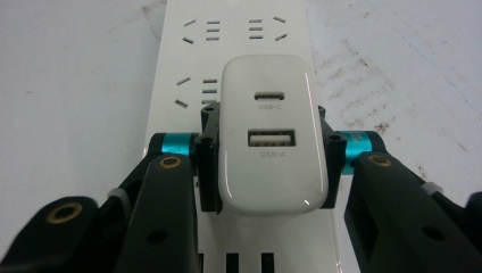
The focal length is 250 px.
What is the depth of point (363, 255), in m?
0.070
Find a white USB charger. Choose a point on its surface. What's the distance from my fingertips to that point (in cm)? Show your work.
Where the fingertips would meet: pixel (260, 150), depth ≈ 11.2 cm
White USB charger: pixel (273, 142), depth ≈ 8.8 cm
Forward = object depth − fingertip depth = 8.8 − 11.2 = -2.4 cm
Right of the fingertips ≈ 0.3 cm
Down from the fingertips ≈ -0.4 cm
Total distance = √(forward² + right² + down²) = √((-2.4)² + 0.3² + (-0.4)²) = 2.5 cm
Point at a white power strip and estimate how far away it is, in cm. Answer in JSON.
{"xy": [226, 33], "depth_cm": 14.5}
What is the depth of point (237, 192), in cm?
8.0
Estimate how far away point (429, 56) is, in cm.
16.9
